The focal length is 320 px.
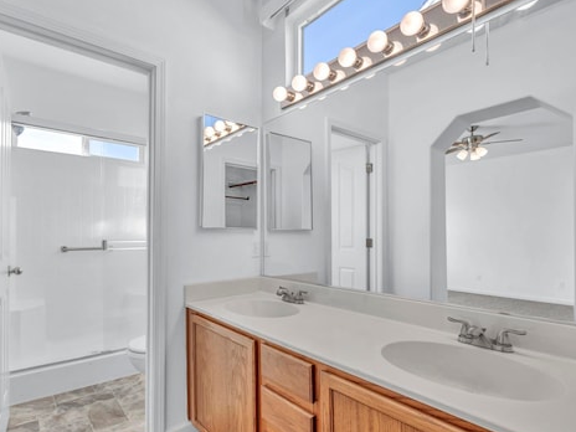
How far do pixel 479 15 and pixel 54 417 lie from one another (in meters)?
3.02

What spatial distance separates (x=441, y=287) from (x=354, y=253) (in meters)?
0.45

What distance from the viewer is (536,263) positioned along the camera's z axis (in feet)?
3.82

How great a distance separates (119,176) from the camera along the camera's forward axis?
273cm

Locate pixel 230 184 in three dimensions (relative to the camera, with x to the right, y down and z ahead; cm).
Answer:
(-38, -20, 201)

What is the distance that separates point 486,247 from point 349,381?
751mm

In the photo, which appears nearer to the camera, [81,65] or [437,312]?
[437,312]

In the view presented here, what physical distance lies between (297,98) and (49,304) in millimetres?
2424

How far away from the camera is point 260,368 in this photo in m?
1.25

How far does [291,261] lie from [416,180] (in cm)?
87

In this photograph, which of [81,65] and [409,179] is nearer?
[409,179]

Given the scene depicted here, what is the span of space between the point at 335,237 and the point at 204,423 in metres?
1.21

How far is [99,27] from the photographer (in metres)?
1.50

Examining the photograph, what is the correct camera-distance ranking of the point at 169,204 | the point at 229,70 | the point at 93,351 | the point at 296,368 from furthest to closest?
the point at 93,351
the point at 229,70
the point at 169,204
the point at 296,368

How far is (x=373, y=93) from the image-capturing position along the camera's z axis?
65.3 inches

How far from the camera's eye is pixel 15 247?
211cm

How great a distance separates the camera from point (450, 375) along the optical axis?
114 cm

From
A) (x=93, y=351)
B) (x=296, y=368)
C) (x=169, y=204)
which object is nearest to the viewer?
(x=296, y=368)

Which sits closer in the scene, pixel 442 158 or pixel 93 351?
pixel 442 158

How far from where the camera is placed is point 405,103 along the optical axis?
5.04 feet

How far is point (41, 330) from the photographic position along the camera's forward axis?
2.21 meters

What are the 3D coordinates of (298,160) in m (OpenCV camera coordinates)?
(0.05, -0.34, 2.04)

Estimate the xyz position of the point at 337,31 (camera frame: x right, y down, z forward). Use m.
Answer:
(0.26, -1.04, 1.90)
